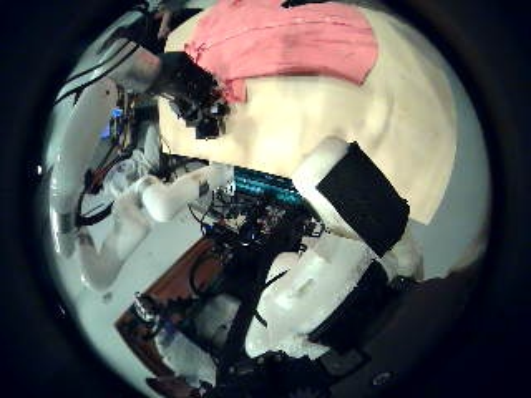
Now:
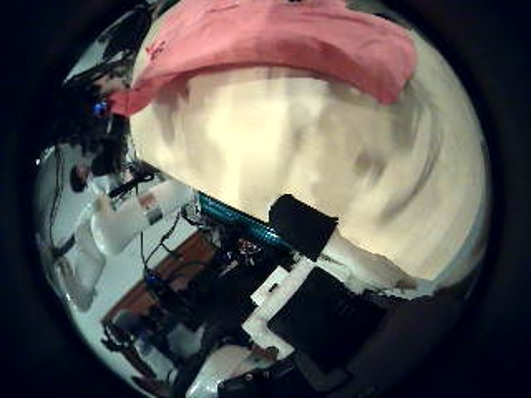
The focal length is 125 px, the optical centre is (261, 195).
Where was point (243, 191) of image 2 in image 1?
[277, 160]
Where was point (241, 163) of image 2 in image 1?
[277, 142]
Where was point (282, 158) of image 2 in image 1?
[302, 137]
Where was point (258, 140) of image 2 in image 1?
[288, 128]
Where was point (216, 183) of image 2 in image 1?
[257, 158]
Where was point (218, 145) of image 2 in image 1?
[261, 132]
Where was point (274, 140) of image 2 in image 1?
[297, 127]
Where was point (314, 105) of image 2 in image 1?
[317, 109]
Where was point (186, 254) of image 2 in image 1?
[202, 251]
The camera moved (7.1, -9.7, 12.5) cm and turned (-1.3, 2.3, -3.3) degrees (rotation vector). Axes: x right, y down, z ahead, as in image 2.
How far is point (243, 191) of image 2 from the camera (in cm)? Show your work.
Same point in image 1: (277, 160)
Lens distortion: small
With the camera's turn undone = (277, 160) rotated by (1.3, -2.3, 3.3) degrees = (274, 158)
Shift in y = 158 - 191 = -33 px
Pixels from centre = 158 - 195 = -37 px
Depth = (focal length · move down - pixels from centre · move ahead) / shift = (125 · (-9.7) - (-37) · 12.5) / (-33) = (-1212.5 - (-462.5)) / (-33) = -750 / (-33) = 22.7 cm
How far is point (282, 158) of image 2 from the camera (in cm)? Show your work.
Same point in image 1: (302, 137)
Lens distortion: too large to triangulate
Depth ≈ 16.3 cm
